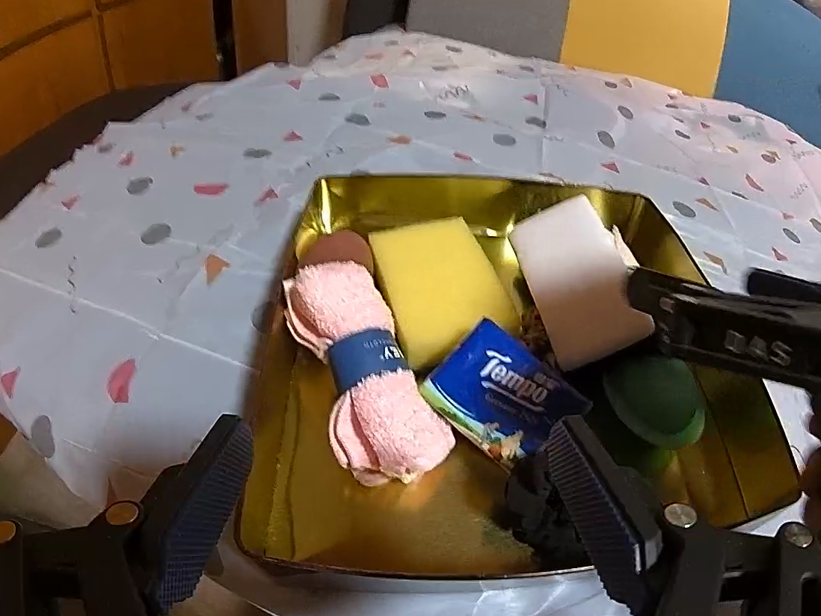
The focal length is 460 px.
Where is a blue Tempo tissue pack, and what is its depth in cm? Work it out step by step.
Position in the image: (500, 391)
Endpoints: (467, 437), (537, 358)
Size in pixels = √((537 - 467)² + (437 - 358)²) = 106 px
True size ≈ 5.3 cm
Distance = focal length × true size / size in pixels = 460 × 5.3 / 106 = 23.0 cm
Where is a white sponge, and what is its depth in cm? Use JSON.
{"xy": [573, 279], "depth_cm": 24.8}
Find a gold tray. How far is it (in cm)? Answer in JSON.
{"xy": [290, 518], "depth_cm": 20.5}
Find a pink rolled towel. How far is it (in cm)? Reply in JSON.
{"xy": [365, 368], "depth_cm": 22.2}
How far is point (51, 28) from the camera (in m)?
0.554
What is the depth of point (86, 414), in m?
0.237
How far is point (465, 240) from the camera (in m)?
0.306
